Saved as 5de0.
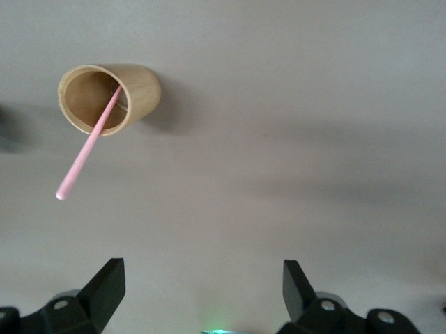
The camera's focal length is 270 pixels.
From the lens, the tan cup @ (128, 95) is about 30.4 centimeters away.
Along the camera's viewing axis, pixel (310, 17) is 36.6 centimeters out.
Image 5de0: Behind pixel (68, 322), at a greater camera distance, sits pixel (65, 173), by 37.9 centimeters.
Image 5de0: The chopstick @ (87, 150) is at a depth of 29.2 centimeters.
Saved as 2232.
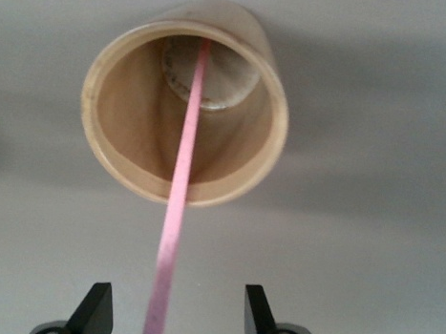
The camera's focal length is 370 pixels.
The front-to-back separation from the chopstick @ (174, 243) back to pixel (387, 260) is 18.0 centimeters.
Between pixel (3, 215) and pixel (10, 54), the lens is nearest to pixel (10, 54).
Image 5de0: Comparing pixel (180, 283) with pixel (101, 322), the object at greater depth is pixel (180, 283).
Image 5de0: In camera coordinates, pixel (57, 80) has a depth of 41.5 centimeters.
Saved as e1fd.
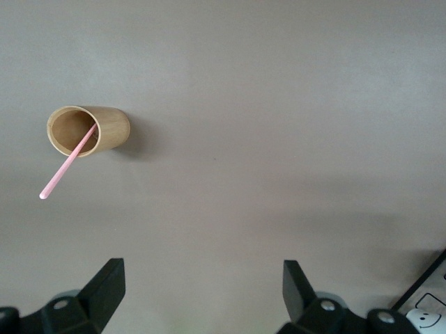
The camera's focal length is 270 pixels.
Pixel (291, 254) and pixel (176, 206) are 26.5 centimeters apart.
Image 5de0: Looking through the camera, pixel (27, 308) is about 60.5 centimeters away.
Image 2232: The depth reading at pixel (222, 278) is 35.3 centimeters.
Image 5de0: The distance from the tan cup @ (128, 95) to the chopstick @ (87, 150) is 7.6 centimeters.
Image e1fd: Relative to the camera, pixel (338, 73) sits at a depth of 50.0 centimeters.
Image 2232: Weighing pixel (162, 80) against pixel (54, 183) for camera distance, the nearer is pixel (162, 80).
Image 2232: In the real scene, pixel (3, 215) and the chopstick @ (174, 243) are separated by 26.2 centimeters, point to point.
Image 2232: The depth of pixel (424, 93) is 26.1 centimeters.
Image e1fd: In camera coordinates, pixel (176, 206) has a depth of 56.0 centimeters.
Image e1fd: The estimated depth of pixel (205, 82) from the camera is 50.8 centimeters.
